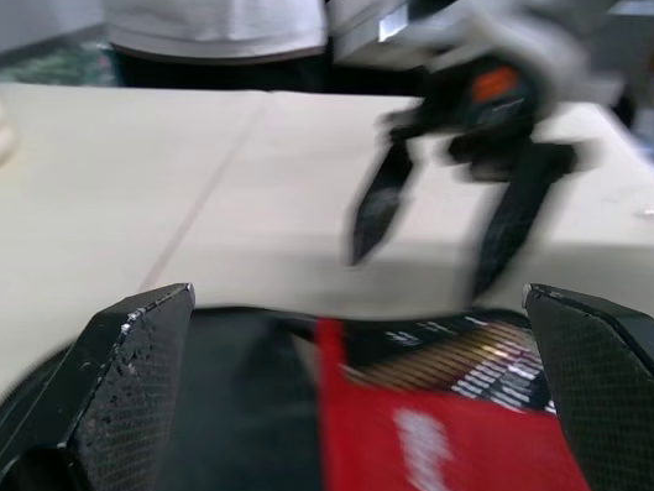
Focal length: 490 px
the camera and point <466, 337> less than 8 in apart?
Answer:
No.
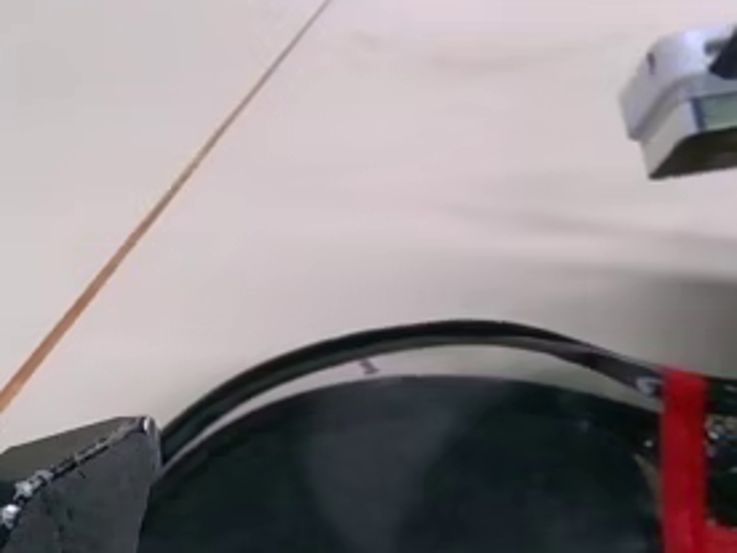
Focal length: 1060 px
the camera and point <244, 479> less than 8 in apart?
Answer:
No.
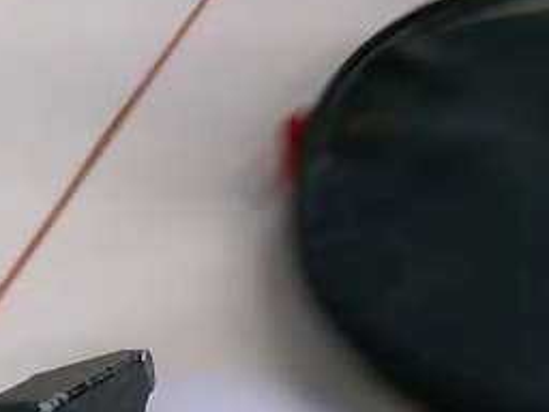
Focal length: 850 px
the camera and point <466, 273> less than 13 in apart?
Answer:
Yes.
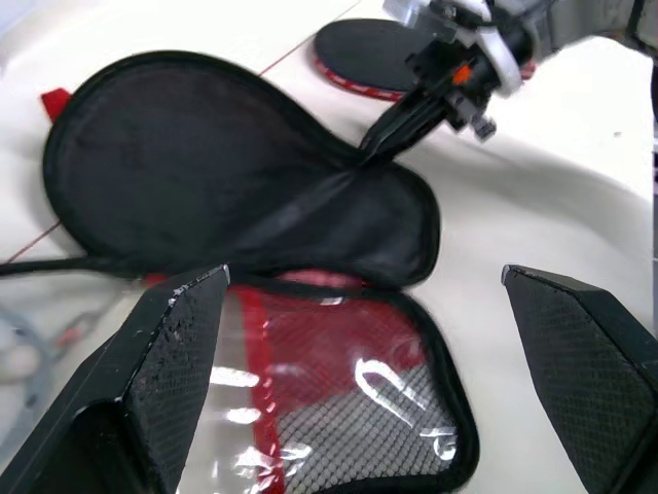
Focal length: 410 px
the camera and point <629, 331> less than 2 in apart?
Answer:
No.
